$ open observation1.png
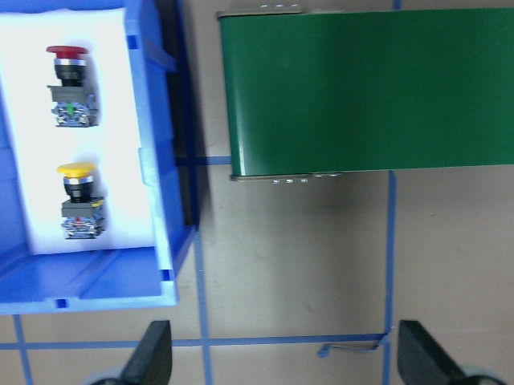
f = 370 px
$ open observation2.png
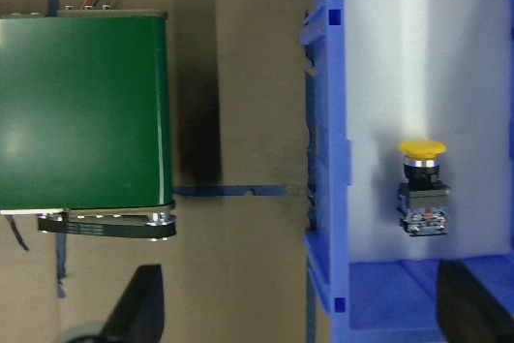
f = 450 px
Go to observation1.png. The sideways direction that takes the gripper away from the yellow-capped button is right.
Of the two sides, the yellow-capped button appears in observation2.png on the right.
